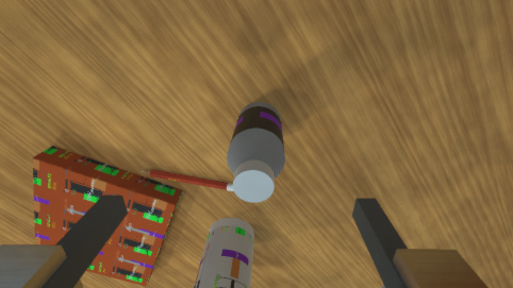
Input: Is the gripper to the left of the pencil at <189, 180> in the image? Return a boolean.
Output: false
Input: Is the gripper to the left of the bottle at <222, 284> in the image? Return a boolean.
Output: false
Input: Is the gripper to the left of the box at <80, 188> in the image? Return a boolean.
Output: false
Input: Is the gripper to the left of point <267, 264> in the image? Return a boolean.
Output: true
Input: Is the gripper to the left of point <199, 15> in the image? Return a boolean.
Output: false
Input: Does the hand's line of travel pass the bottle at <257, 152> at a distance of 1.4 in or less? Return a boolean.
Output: true
